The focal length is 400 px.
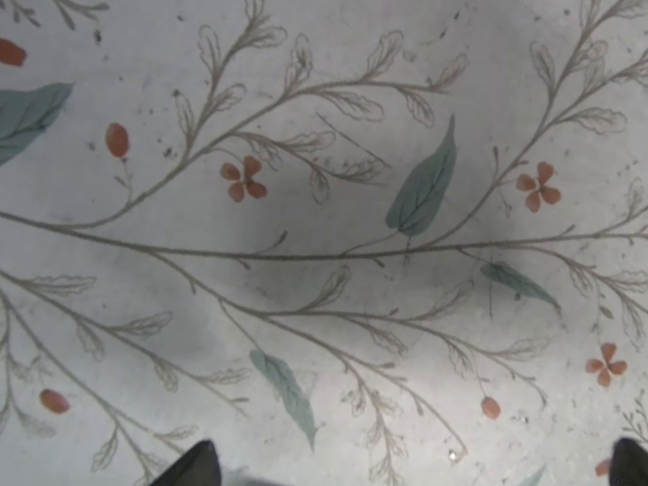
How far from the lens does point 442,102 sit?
0.111m

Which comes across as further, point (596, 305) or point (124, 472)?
point (124, 472)

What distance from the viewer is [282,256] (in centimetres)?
12.3

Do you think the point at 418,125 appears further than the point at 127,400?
No

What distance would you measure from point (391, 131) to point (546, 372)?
0.089 meters

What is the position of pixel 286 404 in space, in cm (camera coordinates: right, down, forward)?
(-1.0, 4.6, 13.0)

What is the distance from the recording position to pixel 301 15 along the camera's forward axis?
112 millimetres

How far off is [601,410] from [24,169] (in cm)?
18.5

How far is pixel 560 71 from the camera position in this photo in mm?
106

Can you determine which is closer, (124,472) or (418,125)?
(418,125)

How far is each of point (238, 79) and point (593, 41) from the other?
0.339ft

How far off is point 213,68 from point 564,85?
10.1cm

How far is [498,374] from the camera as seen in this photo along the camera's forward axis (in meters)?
0.123

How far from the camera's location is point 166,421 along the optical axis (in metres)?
0.134

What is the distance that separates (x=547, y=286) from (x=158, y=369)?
0.394ft

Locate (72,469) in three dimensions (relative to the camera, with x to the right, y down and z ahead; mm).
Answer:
(-70, 61, 138)

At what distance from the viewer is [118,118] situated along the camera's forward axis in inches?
4.75

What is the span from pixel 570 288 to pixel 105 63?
146 mm

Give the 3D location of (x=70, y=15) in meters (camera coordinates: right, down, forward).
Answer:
(-0.062, -0.054, 0.117)

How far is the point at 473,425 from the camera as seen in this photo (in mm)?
126

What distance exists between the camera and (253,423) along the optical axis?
132mm
